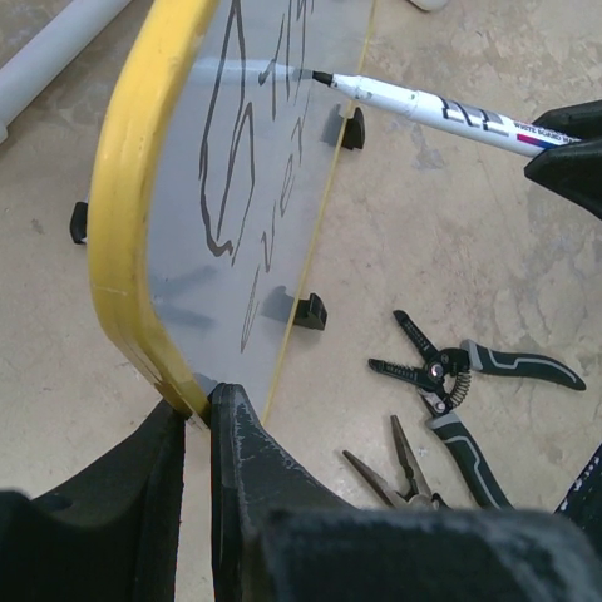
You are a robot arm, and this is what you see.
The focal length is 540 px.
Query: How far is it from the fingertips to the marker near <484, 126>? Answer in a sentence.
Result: The separation between the fingertips and the marker near <484, 126> measures 130 millimeters.
